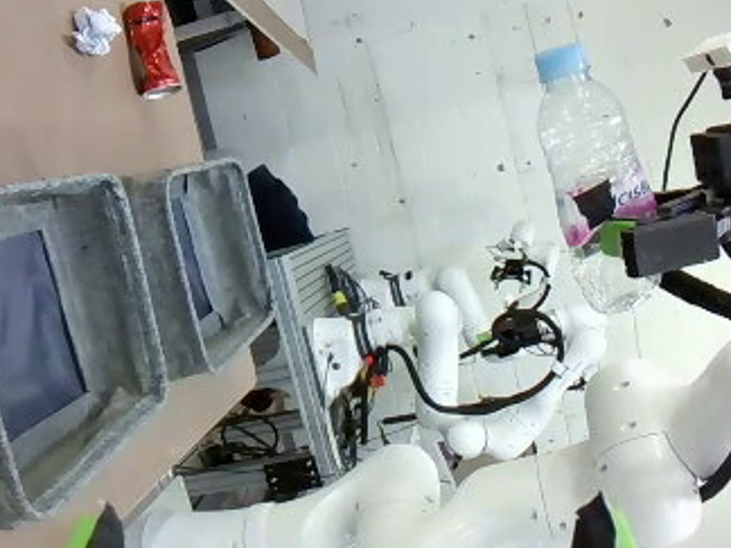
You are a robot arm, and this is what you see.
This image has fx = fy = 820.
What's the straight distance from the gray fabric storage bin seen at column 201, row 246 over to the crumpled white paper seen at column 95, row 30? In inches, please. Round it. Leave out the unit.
13
